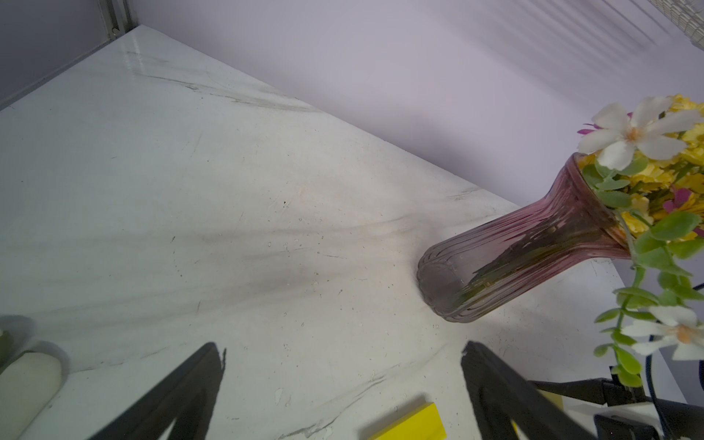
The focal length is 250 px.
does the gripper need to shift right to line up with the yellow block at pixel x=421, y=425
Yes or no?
Yes.
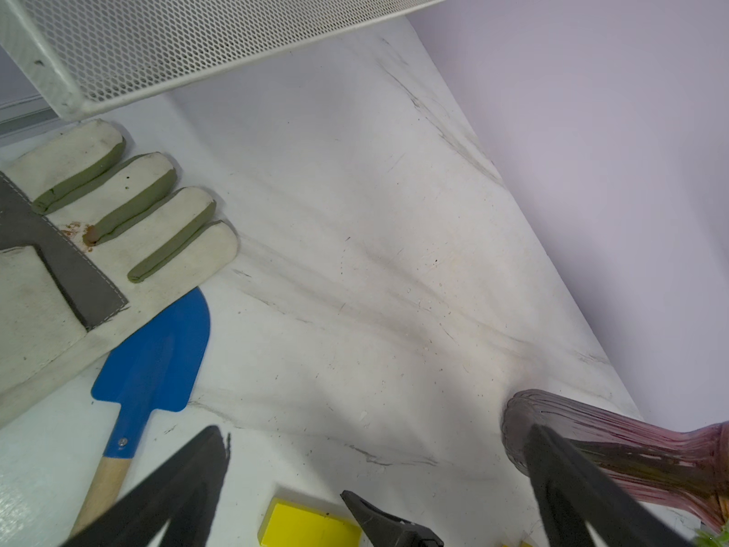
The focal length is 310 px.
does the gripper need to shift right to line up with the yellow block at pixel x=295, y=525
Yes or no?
No.
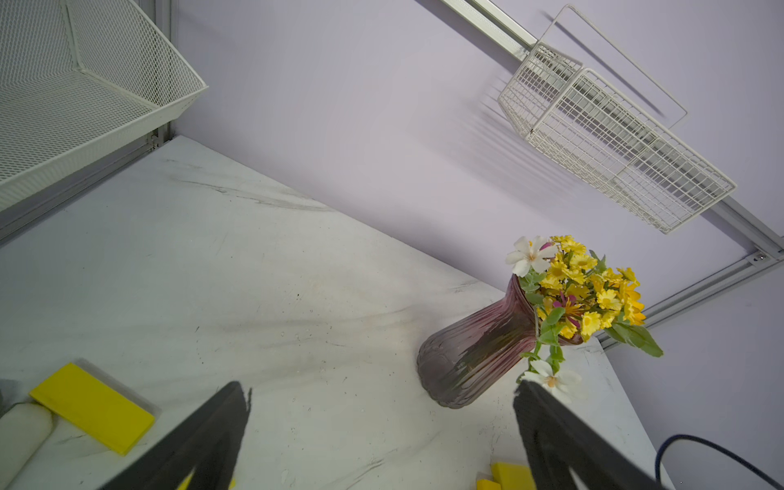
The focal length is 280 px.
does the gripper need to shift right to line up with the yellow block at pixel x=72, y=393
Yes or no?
No.
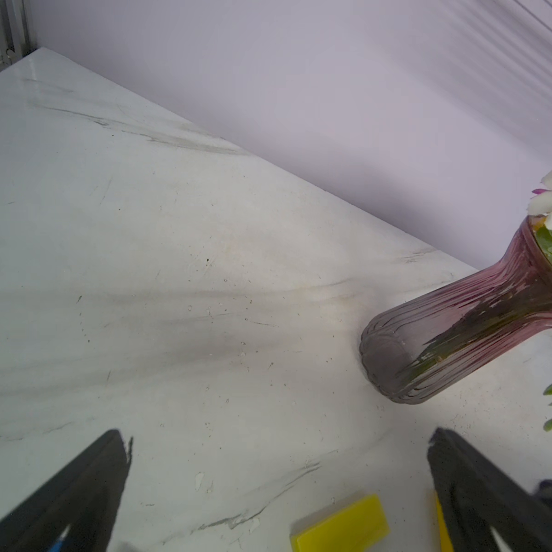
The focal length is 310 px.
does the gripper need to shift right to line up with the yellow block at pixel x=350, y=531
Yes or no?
Yes.
